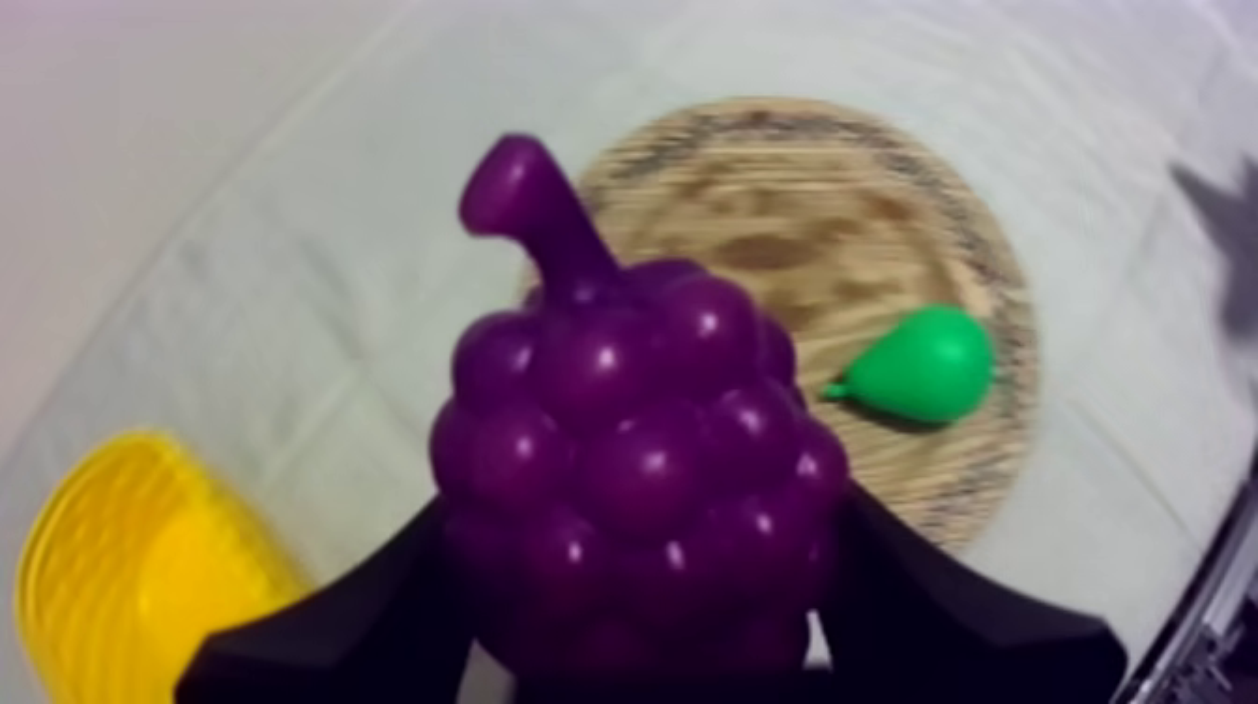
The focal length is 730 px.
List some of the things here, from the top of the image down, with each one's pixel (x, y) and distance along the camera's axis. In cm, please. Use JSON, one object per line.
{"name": "round woven placemat", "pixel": [841, 223], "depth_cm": 44.7}
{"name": "green toy pear", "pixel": [936, 364], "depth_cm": 36.4}
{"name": "yellow basket", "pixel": [139, 557], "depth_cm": 42.1}

